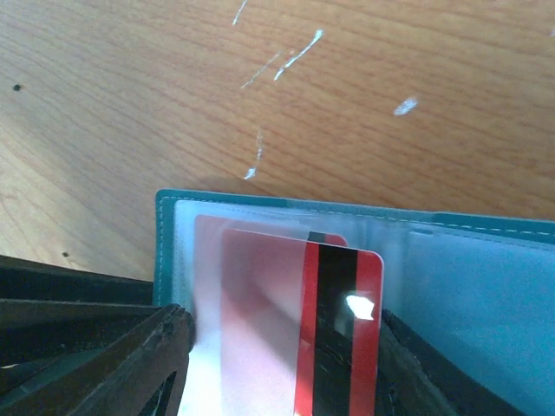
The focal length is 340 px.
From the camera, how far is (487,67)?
8.1 centimetres

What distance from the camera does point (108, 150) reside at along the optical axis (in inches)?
6.24

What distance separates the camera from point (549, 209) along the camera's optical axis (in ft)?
0.253

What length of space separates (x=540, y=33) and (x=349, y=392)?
0.097m

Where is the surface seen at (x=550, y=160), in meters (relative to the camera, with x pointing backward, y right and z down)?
(-0.076, 0.062, -0.010)

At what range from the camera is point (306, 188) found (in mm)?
108

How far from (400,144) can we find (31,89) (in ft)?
0.672

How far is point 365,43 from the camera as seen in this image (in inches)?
3.76

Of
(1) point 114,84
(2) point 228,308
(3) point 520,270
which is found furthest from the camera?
(1) point 114,84

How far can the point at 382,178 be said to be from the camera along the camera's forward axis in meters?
0.096

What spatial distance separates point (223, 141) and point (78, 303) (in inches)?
2.72

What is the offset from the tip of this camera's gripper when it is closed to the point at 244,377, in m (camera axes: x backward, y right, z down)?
(-0.014, -0.012, 0.023)

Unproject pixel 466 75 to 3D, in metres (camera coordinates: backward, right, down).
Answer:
(-0.084, 0.047, -0.033)

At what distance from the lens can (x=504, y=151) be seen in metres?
0.081

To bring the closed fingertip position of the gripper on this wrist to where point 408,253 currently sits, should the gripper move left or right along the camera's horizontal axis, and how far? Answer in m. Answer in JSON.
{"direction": "right", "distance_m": 0.034}

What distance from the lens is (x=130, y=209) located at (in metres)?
0.153

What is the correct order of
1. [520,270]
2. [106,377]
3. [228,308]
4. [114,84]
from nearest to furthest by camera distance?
[106,377] < [520,270] < [228,308] < [114,84]

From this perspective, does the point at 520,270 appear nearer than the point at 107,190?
Yes

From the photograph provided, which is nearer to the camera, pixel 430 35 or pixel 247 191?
pixel 430 35

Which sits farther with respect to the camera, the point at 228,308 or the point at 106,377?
the point at 228,308

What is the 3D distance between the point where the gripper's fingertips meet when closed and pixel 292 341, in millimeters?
7

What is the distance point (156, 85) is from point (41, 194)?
0.111 metres

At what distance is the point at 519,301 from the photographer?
0.078 meters

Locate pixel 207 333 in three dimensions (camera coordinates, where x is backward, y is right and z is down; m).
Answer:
(-0.118, -0.024, 0.044)

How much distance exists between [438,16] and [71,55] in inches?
6.65

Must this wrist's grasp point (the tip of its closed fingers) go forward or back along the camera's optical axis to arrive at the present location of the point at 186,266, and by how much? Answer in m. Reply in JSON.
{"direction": "forward", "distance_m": 0.028}

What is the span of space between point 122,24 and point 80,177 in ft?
0.252
